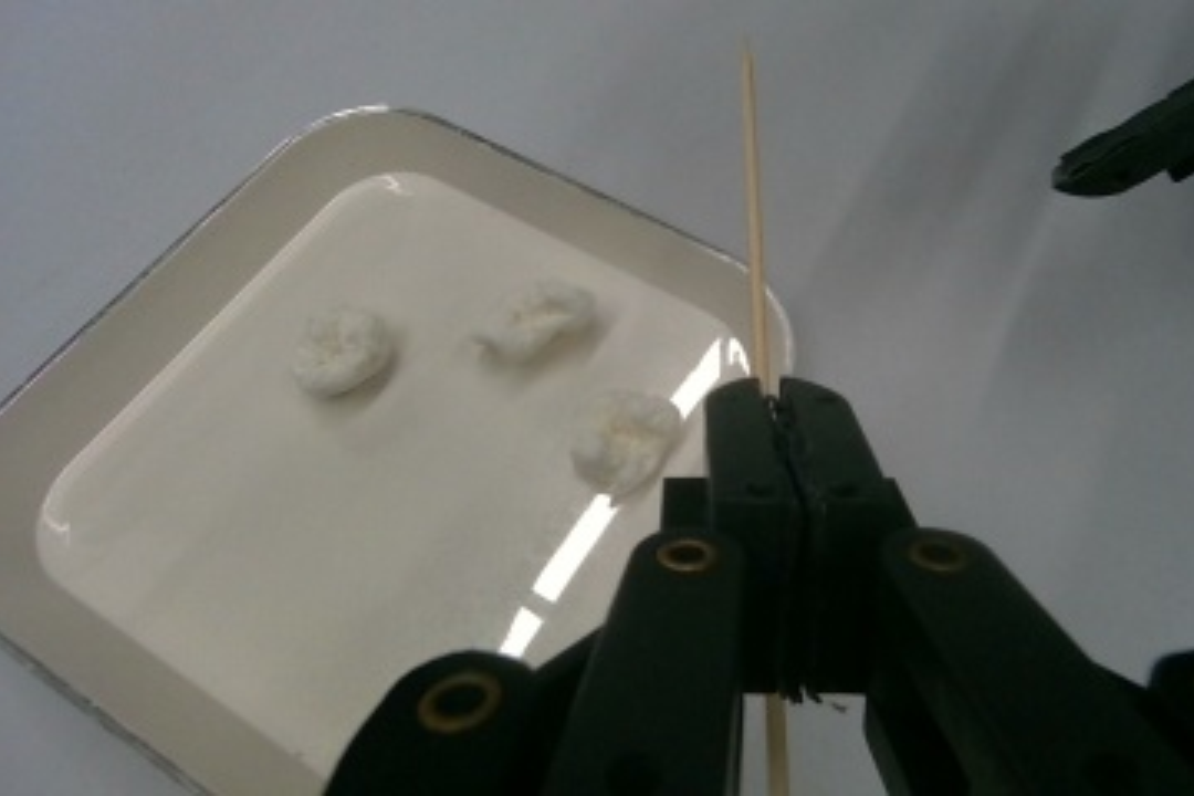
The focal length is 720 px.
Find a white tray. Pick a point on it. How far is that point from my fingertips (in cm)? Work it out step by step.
Where the fingertips would meet: at (762, 439), depth ≈ 11.2 cm
White tray: at (263, 542), depth ≈ 16.3 cm
Ahead = object depth - fingertip depth = 16.3 - 11.2 = 5.1 cm
Right of the fingertips ≈ -10.9 cm
Down from the fingertips ≈ 2.7 cm
Total distance = √(ahead² + right² + down²) = √(5.1² + (-10.9)² + 2.7²) = 12.3 cm
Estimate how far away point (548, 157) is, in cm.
21.3
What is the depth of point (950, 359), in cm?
18.5
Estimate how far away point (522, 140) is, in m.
0.216
